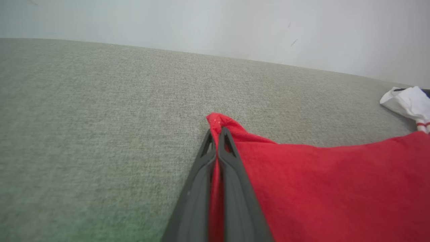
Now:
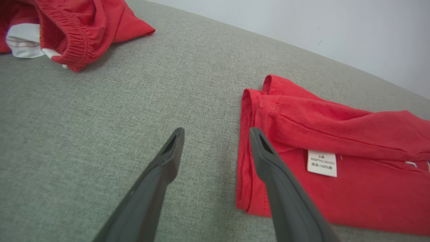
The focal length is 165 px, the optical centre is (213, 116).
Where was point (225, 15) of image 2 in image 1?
[161, 29]
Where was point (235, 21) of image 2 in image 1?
[178, 35]
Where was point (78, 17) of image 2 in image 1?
out of view
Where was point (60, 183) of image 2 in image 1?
out of view
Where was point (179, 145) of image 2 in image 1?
moved
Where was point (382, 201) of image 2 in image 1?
out of view
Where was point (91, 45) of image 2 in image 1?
out of view
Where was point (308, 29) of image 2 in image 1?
[278, 31]
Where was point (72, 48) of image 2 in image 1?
out of view
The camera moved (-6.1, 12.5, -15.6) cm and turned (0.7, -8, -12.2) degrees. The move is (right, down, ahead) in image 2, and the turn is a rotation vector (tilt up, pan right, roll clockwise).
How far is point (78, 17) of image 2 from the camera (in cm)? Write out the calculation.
In image 1: out of view, so can't triangulate
Depth ≈ 14.6 cm
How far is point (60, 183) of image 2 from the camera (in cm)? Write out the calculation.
In image 1: out of view, so can't triangulate
Depth ≈ 10.5 cm
